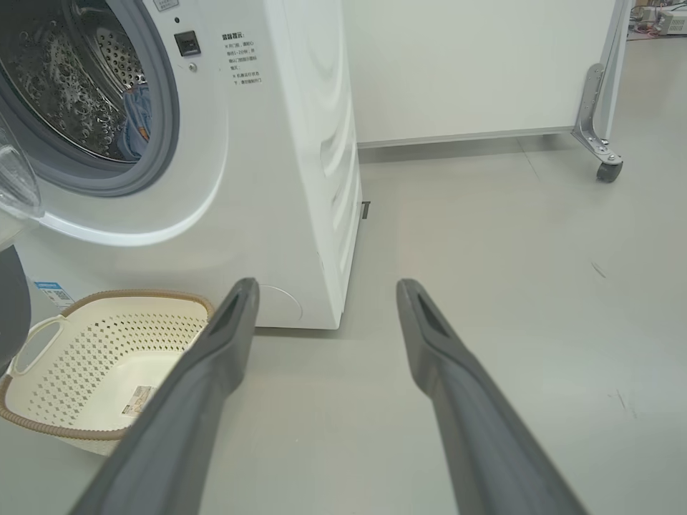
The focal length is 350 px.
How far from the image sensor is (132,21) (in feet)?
1.14

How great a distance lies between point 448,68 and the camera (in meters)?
0.94

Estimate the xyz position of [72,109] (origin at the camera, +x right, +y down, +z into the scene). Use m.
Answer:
(-0.530, -0.291, 0.657)

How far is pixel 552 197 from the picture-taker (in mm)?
890

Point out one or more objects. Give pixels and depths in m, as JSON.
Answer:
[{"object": "clothes", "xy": [137, 121], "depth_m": 0.523}]

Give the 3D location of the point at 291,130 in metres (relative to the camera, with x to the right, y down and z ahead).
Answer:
(-0.058, -0.138, 0.390)

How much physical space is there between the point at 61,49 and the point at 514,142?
1.17 meters

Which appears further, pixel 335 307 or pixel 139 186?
pixel 335 307

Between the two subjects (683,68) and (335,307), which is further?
(683,68)

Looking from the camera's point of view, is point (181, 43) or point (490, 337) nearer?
point (181, 43)

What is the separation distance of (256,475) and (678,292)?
29.84 inches

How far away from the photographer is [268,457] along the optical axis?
18.48 inches

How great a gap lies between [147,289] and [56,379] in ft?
0.65

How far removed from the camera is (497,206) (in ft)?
2.92

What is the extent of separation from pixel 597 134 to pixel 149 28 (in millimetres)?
1072

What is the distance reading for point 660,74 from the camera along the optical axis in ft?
4.81

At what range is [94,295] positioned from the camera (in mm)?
553

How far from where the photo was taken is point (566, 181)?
94.0 centimetres
